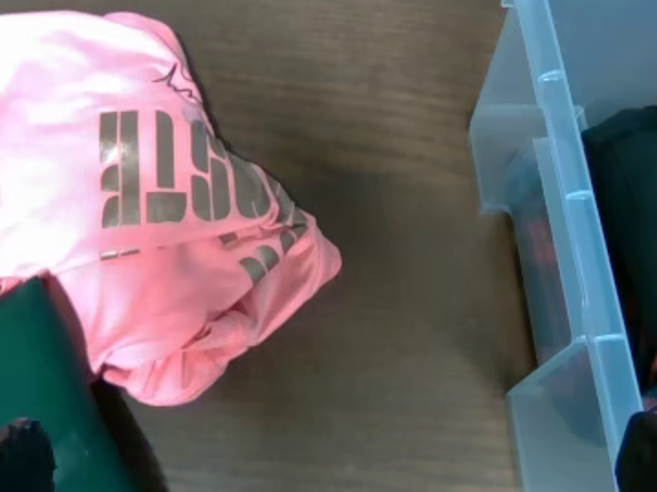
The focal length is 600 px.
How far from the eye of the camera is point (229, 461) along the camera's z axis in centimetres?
29.3

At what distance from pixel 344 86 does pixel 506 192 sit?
0.395 ft

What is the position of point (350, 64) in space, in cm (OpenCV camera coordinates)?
(1.4, -11.6, 37.9)

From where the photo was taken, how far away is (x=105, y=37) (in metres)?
0.31

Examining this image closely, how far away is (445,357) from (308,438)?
3.30 inches

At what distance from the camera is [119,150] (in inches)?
11.54

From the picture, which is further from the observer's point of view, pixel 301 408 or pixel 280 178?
pixel 280 178

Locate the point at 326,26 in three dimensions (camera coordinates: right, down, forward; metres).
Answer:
(-0.002, -0.144, 0.388)

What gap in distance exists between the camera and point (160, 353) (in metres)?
0.28

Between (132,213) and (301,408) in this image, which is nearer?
(132,213)

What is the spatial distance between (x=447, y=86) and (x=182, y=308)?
21.9cm

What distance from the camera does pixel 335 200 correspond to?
34.6cm

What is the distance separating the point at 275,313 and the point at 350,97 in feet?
0.49

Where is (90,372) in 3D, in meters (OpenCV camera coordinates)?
(-0.112, 0.059, 0.278)

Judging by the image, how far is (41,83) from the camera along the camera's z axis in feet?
0.99

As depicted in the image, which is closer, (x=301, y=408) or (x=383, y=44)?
(x=301, y=408)

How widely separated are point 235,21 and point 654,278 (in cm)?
28.8

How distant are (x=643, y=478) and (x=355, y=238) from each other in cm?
25.5

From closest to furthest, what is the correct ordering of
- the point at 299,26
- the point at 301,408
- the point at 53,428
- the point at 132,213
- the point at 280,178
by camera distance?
1. the point at 53,428
2. the point at 132,213
3. the point at 301,408
4. the point at 280,178
5. the point at 299,26

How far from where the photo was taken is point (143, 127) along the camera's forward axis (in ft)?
0.98

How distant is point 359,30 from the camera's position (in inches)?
15.34

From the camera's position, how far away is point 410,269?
13.19 inches

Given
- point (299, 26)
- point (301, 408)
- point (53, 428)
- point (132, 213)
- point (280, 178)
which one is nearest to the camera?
point (53, 428)
